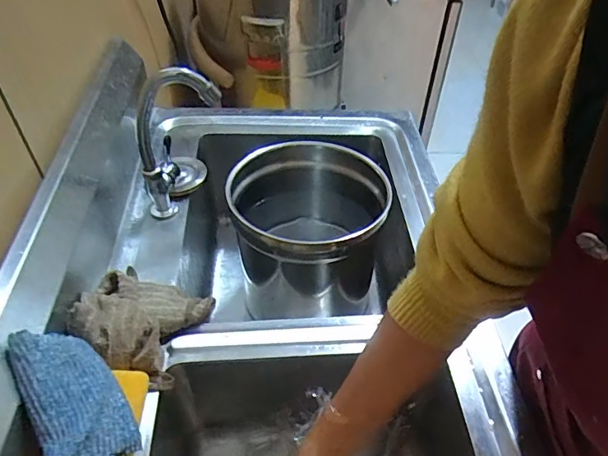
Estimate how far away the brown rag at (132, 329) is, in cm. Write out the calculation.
Endpoints: (68, 328), (214, 300)
Physical size ~ 16.0 cm
Apparent size = sqrt((214 - 68)**2 + (328 - 300)**2) = 149 px
Focal length ~ 470 px
Depth = focal length * physical size / apparent size = 470 * 16.0 / 149 = 50.5 cm
